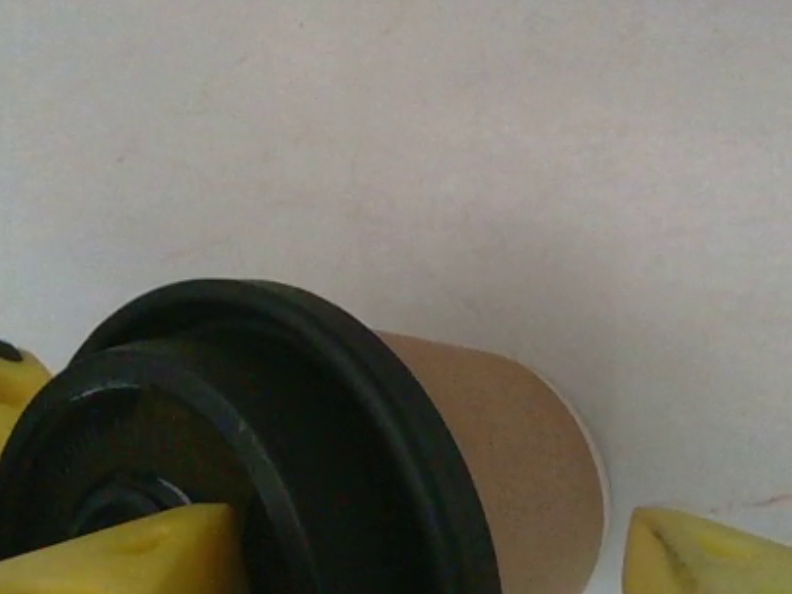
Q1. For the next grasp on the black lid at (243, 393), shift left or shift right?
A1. Left.

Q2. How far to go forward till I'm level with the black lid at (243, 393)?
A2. Approx. 0.006 m.

